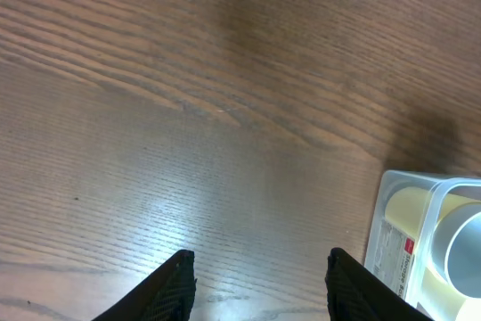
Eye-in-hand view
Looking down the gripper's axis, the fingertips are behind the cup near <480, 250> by 11.3 centimeters.
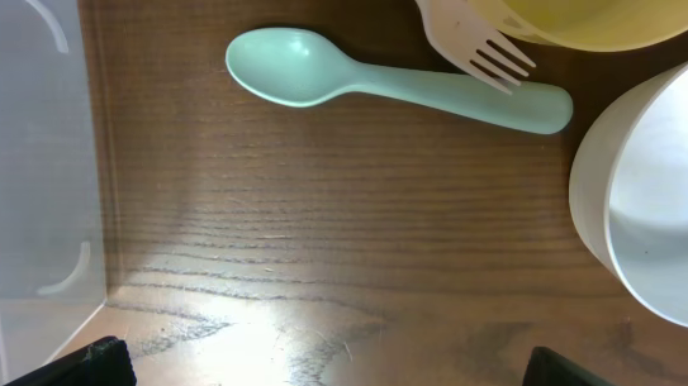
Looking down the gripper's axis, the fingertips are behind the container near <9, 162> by 12.0 centimeters.
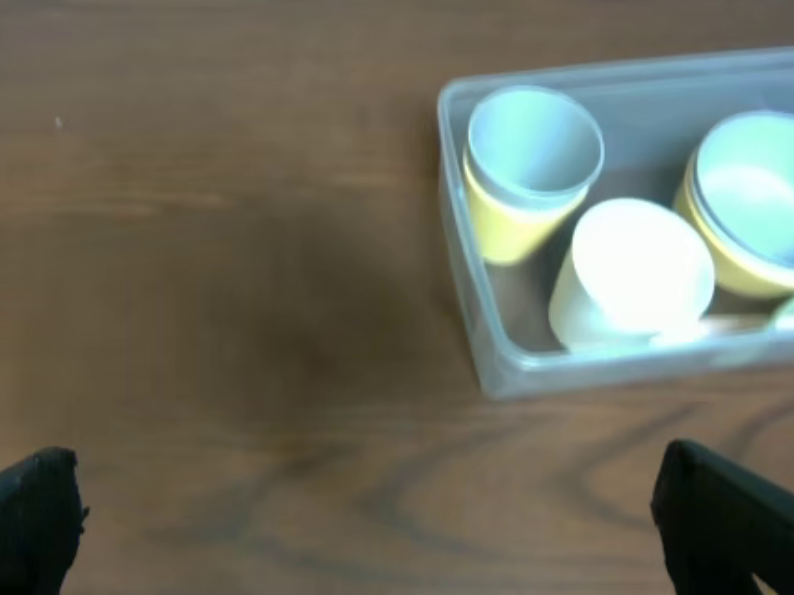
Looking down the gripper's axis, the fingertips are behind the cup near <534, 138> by 28.9 centimeters.
